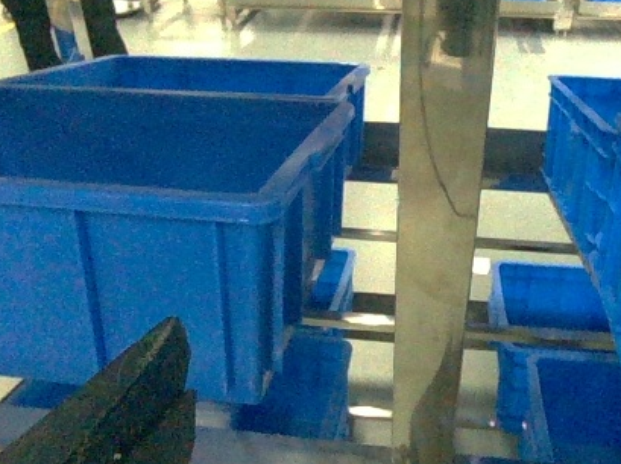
Would the hand remain short of the blue box at column 67, row 217 following a 21 centimetres forward move along its axis? (yes/no)
=> yes
The gripper needs to line up with the blue box at column 67, row 217; what side-to-side move does that take in cm?
=> 22.5 centimetres to the left or so.
